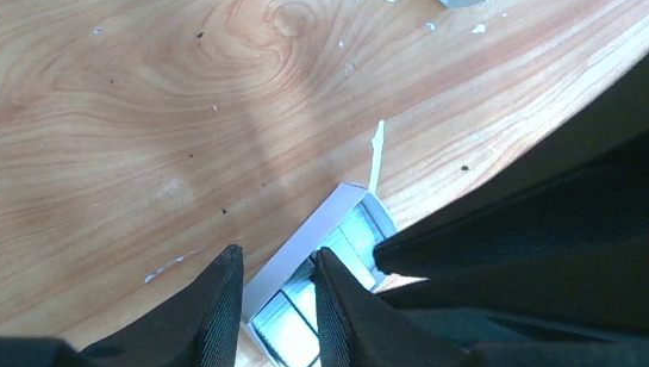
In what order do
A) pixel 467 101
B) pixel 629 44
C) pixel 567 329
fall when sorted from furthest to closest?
pixel 629 44
pixel 467 101
pixel 567 329

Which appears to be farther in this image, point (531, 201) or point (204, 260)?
point (204, 260)

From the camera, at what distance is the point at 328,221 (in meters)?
0.16

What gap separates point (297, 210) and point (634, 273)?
10.1 centimetres

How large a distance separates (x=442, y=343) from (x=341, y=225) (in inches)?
3.05

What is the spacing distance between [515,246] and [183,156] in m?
0.09

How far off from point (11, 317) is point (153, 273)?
1.40 inches

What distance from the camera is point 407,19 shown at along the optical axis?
179 millimetres

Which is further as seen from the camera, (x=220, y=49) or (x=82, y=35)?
(x=220, y=49)

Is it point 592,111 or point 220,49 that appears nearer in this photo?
point 592,111

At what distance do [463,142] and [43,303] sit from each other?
0.15 meters

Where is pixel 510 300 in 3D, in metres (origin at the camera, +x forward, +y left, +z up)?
(0.093, -0.032, -0.021)

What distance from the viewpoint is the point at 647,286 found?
0.238 ft

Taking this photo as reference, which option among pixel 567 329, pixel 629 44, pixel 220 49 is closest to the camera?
pixel 567 329

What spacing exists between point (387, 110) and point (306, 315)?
73 mm

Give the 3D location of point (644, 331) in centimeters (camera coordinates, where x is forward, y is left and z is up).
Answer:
(7.1, -4.2, -2.0)

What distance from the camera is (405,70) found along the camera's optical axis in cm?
18.1

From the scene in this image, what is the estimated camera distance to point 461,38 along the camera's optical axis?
0.20m

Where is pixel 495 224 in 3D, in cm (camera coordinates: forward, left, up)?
(11.0, -3.5, -0.9)

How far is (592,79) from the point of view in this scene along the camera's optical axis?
252 mm

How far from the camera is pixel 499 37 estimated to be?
0.683ft

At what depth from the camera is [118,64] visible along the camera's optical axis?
123mm

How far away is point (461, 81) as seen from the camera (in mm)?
198
